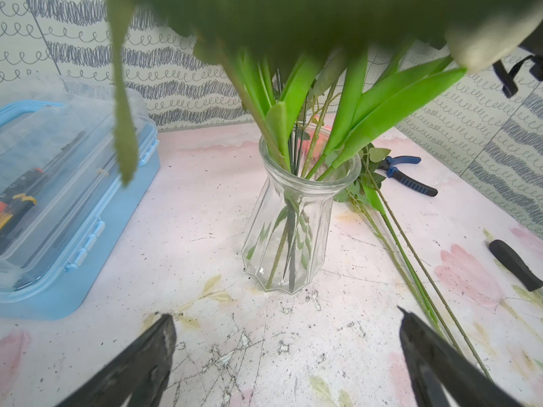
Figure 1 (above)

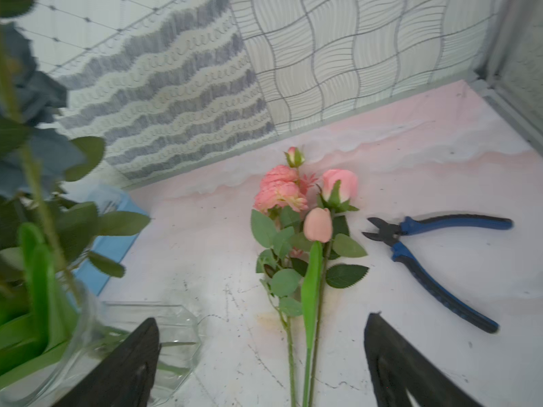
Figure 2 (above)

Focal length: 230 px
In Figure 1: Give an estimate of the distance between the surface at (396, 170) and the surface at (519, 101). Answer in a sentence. The 3D distance between the surface at (396, 170) and the surface at (519, 101) comes to 12.2 in.
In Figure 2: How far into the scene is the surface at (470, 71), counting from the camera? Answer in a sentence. The z-distance from the camera to the surface at (470, 71) is 17.1 in.
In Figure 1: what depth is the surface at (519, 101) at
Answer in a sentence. The surface at (519, 101) has a depth from the camera of 18.1 in.
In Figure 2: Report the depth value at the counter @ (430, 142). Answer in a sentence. The scene depth at the counter @ (430, 142) is 14.7 in.
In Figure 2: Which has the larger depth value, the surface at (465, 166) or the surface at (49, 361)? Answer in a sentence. Of the surface at (465, 166) and the surface at (49, 361), the camera is farther from the surface at (465, 166).
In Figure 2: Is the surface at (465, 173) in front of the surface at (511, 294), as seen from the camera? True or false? False
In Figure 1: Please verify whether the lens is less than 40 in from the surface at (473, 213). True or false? True
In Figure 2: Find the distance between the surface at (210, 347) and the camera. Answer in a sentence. Relative to the camera, the surface at (210, 347) sits at a depth of 12.5 in.
